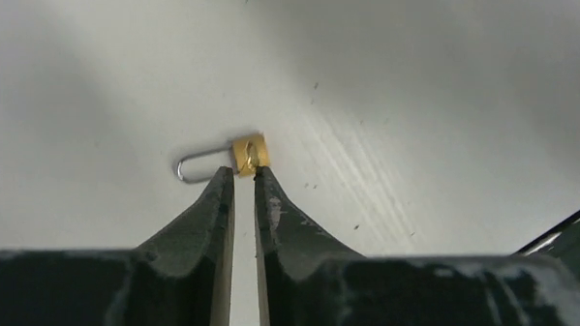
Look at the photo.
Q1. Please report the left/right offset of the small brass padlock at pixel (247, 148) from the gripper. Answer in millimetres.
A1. 1 mm to the right

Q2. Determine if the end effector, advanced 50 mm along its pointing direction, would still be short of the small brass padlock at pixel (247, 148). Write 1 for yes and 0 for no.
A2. 1

